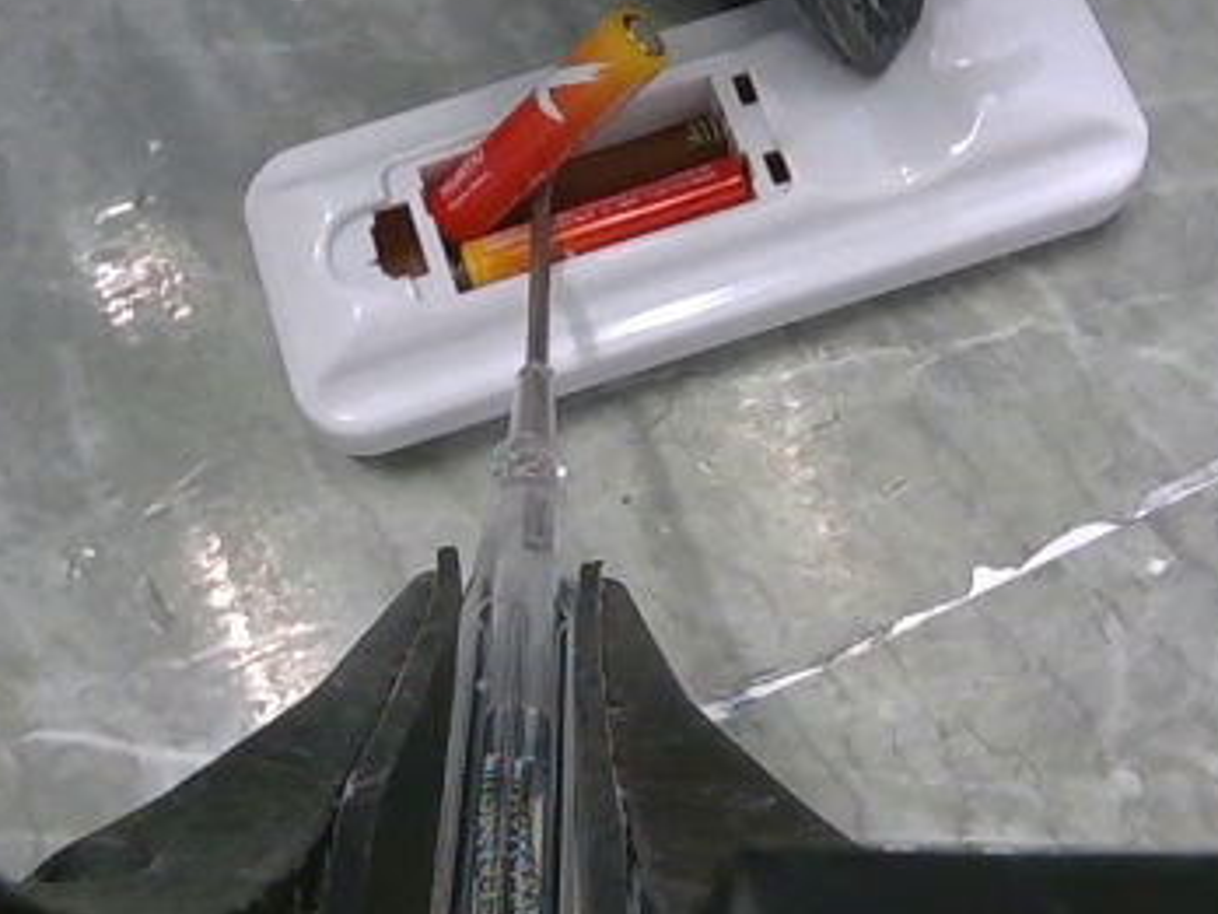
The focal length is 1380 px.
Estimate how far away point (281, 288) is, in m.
0.20
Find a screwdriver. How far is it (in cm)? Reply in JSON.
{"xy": [505, 765], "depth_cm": 12.3}
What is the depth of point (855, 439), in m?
0.21
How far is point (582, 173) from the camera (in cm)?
20.4
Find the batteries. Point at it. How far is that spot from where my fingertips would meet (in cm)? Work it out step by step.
Where the fingertips would meet: pixel (518, 612), depth ~ 14.9 cm
Batteries: pixel (551, 124), depth ~ 18.6 cm
Ahead = object depth - fingertip depth = 18.6 - 14.9 = 3.7 cm
Right of the fingertips ~ 0.3 cm
Down from the fingertips ~ -6.1 cm
Total distance = sqrt(ahead**2 + right**2 + down**2) = sqrt(3.7**2 + 0.3**2 + (-6.1)**2) = 7.1 cm
